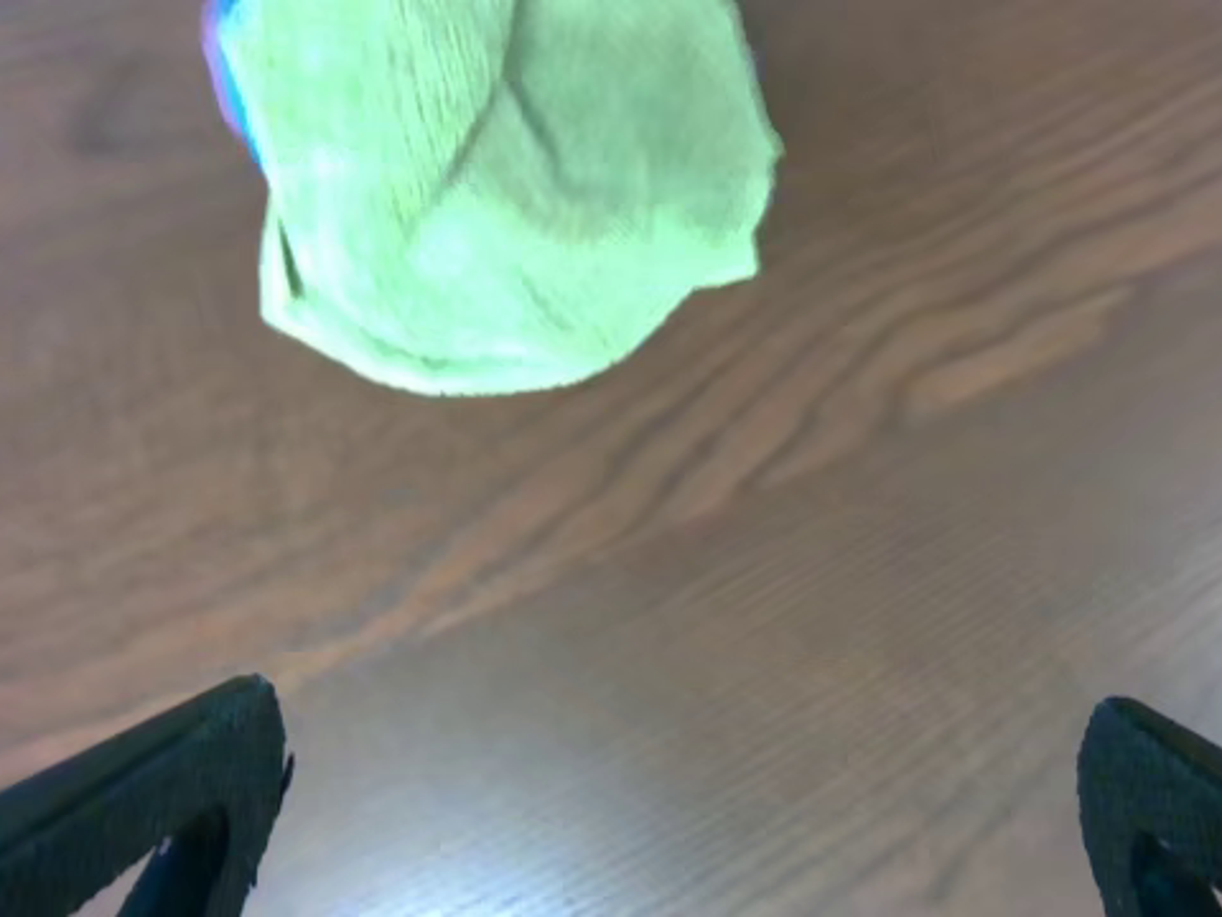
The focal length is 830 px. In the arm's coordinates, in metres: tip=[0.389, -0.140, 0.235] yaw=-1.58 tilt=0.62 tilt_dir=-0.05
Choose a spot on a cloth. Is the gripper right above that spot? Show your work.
Cloth: at (518, 149)
Spot straight below the gripper: (659, 657)
Offset right in the picture ≈ -0.052 m
Offset up in the picture ≈ 0.174 m
Picture right, in the arm's axes = (cos(yaw), sin(yaw)) = (cos(-1.58), sin(-1.58)) = (-0.009, -1.000)
Picture up, in the arm's axes = (-sin(yaw), cos(yaw)) = (1.000, -0.009)
Move = offset right * picture right + offset up * picture up = -0.052 * (-0.009, -1.000) + 0.174 * (1.000, -0.009) = (0.174, 0.050) m
Target = tip + move = (0.389, -0.140) + (0.174, 0.050) = (0.563, -0.090) m
Distance to move = sqrt(0.174^2 + 0.050^2) = 0.181 m
Lined up (within 0.02 m)? 0.181 >= 0.02, so no
